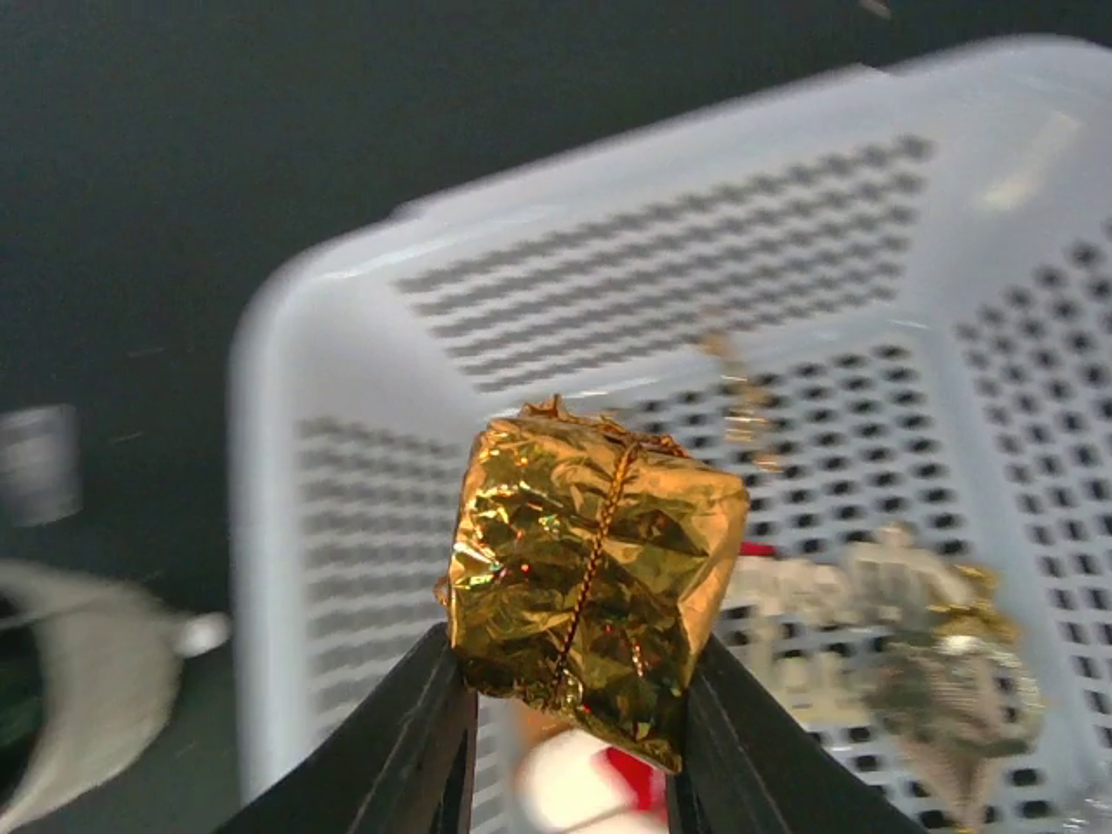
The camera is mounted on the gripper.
Input: How far should the gold foil gift-box ornament at pixel (596, 546) move left/right, up/down and forward/back, in the camera's frame, to reach where the white basket at pixel (893, 235) is?
Output: right: 108 mm, up: 77 mm, forward: 136 mm
Input: Does the gold foil gift-box ornament at pixel (596, 546) span less than 20 mm in width? Reply YES or NO.
Output: NO
